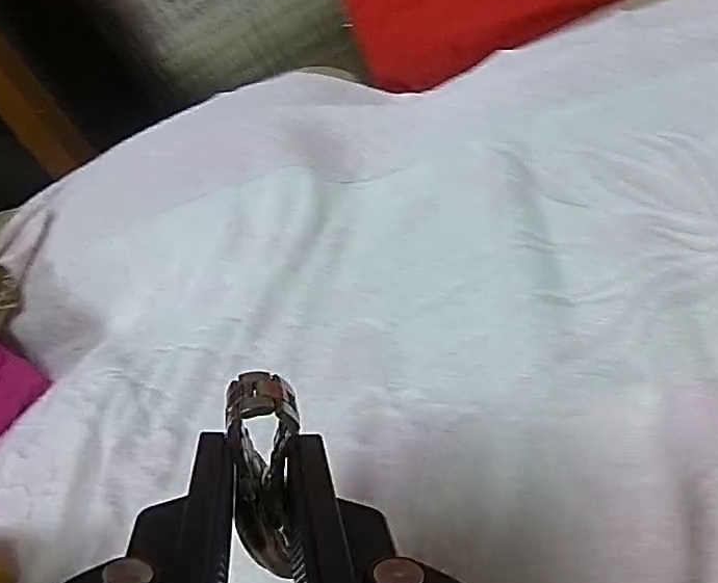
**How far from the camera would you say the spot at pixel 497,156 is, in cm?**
Estimated at 43.6 cm.

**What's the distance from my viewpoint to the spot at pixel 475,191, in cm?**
Maybe 41.6 cm.

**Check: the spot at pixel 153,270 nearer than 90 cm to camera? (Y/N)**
Y

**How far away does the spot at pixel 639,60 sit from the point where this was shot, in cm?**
43.2 cm from the camera.

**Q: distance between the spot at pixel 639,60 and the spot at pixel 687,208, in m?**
About 0.194 m apart.

